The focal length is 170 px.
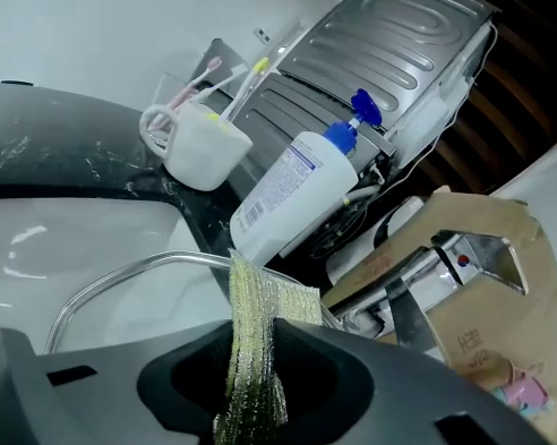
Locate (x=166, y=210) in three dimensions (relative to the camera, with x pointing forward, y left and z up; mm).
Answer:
(178, 131, 16)

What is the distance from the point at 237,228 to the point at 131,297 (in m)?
0.127

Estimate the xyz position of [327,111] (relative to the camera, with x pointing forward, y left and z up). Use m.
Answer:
(0.452, -0.148, 0.326)

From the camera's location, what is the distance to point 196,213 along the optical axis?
0.184 metres

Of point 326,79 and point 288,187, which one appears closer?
point 288,187

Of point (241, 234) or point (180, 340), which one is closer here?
point (180, 340)

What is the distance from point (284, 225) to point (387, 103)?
48.1 centimetres

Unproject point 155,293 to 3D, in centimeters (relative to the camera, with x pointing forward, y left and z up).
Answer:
(12.3, 11.0, -6.4)

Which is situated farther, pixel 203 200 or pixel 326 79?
pixel 326 79

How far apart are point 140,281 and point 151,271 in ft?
0.044

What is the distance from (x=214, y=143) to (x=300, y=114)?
1.405 ft

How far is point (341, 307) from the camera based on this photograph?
152mm

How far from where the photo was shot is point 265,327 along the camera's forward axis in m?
0.096

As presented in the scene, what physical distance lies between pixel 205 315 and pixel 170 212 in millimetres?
126

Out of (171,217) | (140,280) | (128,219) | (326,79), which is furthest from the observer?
(326,79)

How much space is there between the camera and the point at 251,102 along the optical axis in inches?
22.74

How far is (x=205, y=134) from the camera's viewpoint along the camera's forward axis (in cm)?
16.6

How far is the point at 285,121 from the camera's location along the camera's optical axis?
20.38 inches

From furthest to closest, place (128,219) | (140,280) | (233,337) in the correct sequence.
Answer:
(128,219) → (140,280) → (233,337)

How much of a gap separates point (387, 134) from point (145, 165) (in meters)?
0.528

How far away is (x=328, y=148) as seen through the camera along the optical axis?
14.1 cm

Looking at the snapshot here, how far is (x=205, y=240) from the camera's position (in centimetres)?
16.8

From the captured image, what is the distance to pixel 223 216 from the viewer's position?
21.5cm
